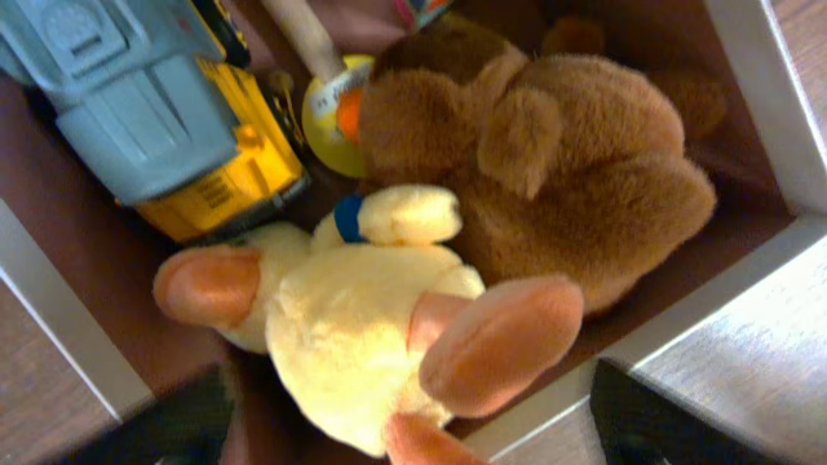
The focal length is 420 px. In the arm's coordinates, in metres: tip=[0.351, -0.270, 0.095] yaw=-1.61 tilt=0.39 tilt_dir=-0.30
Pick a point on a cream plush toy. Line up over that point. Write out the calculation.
Cream plush toy: pixel (403, 353)
Going straight down, the gripper lands at: (406, 356)
Offset right in the image ≈ -0.001 m
Offset up in the image ≈ 0.001 m
Image right, in the arm's axes = (cos(yaw), sin(yaw)) = (cos(-1.61), sin(-1.61)) = (-0.039, -0.999)
Image up, in the arm's axes = (-sin(yaw), cos(yaw)) = (0.999, -0.039)
Move = offset right · image right + offset up · image up = -0.001 · (-0.039, -0.999) + 0.001 · (0.999, -0.039) = (0.001, 0.001) m
Goal = tip + move = (0.351, -0.270) + (0.001, 0.001) = (0.352, -0.269) m
Length of the move = √(0.001² + 0.001²) = 0.001 m
Lined up before moving (within 0.02 m)? 0.001 < 0.02, so yes
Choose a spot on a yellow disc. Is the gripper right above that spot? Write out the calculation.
Yellow disc: pixel (337, 153)
Going straight down, the gripper lands at: (406, 356)
Offset right in the image ≈ -0.022 m
Offset up in the image ≈ 0.060 m
Image right, in the arm's axes = (cos(yaw), sin(yaw)) = (cos(-1.61), sin(-1.61)) = (-0.039, -0.999)
Image up, in the arm's axes = (-sin(yaw), cos(yaw)) = (0.999, -0.039)
Move = offset right · image right + offset up · image up = -0.022 · (-0.039, -0.999) + 0.060 · (0.999, -0.039) = (0.061, 0.020) m
Goal = tip + move = (0.351, -0.270) + (0.061, 0.020) = (0.412, -0.250) m
Length of the move = √(0.061² + 0.020²) = 0.064 m
Lined up (within 0.02 m)? 0.064 ≥ 0.02, so no
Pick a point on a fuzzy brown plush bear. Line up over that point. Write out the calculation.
Fuzzy brown plush bear: pixel (547, 136)
Going straight down, the gripper lands at: (406, 356)
Offset right in the image ≈ 0.036 m
Offset up in the image ≈ 0.058 m
Image right, in the arm's axes = (cos(yaw), sin(yaw)) = (cos(-1.61), sin(-1.61)) = (-0.039, -0.999)
Image up, in the arm's axes = (-sin(yaw), cos(yaw)) = (0.999, -0.039)
Move = offset right · image right + offset up · image up = 0.036 · (-0.039, -0.999) + 0.058 · (0.999, -0.039) = (0.057, -0.038) m
Goal = tip + move = (0.351, -0.270) + (0.057, -0.038) = (0.408, -0.308) m
Length of the move = √(0.057² + (-0.038)²) = 0.069 m
Lined up before moving (within 0.02 m)? 0.069 ≥ 0.02, so no
